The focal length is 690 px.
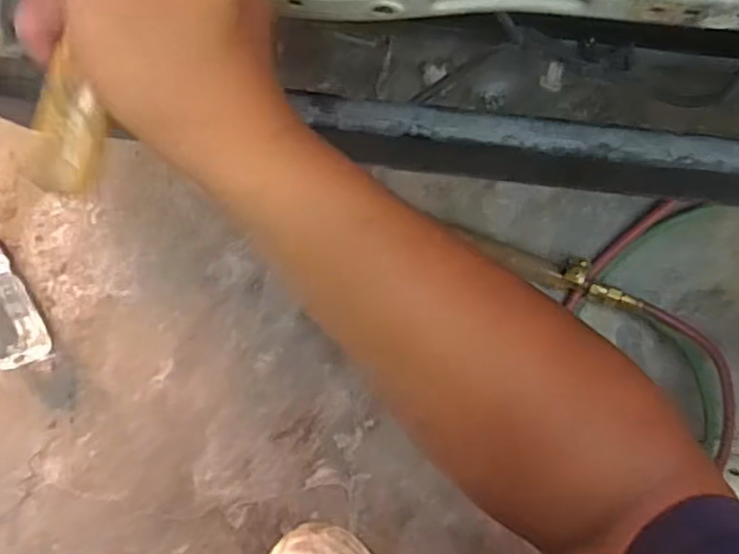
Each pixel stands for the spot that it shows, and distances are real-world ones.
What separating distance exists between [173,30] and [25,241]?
0.760 m

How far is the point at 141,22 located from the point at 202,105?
0.033 meters

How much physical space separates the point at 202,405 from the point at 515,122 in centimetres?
58.2

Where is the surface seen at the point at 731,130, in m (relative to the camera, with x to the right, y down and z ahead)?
(0.439, -0.178, 0.776)

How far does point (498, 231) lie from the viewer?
33.22 inches

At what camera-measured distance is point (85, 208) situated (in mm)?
904

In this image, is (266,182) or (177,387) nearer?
(266,182)

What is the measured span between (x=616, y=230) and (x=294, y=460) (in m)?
0.482

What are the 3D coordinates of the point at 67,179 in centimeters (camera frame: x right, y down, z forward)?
(-12.3, -4.1, 30.5)

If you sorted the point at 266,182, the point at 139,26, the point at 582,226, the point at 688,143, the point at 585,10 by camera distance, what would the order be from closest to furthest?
the point at 139,26 < the point at 266,182 < the point at 585,10 < the point at 688,143 < the point at 582,226

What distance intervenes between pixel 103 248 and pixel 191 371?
7.38 inches

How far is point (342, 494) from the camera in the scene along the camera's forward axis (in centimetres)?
85.3

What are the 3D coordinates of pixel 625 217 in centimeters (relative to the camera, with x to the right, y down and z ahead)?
(31.4, -7.3, 80.5)

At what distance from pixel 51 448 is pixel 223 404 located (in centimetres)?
20.5

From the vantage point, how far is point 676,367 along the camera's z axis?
2.516ft

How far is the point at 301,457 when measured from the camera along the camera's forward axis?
86.1 centimetres

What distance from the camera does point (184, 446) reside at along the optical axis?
0.874 meters

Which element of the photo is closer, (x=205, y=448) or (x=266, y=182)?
(x=266, y=182)

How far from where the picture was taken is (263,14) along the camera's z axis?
272mm

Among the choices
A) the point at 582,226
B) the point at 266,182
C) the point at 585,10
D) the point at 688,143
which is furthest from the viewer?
the point at 582,226

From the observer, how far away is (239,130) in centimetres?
26.0

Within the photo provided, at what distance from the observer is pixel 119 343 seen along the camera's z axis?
2.941 ft

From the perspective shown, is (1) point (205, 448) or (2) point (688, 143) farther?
(1) point (205, 448)
